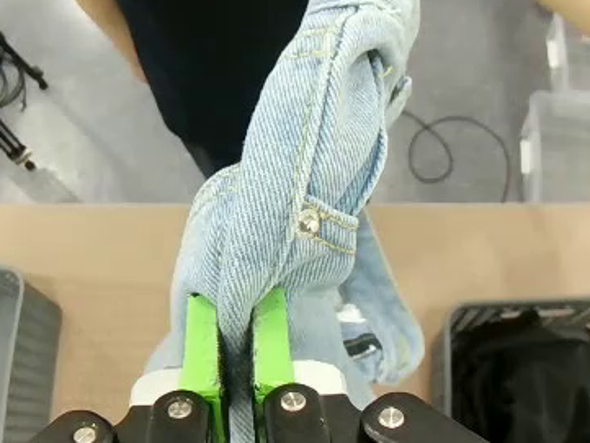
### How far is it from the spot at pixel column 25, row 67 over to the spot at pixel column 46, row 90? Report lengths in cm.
15.4cm

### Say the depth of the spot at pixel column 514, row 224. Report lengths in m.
0.698m

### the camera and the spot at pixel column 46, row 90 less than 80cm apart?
No

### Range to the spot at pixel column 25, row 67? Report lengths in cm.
167.8cm

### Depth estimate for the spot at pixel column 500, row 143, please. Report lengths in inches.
67.3in

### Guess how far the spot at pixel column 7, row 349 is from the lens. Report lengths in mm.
661mm

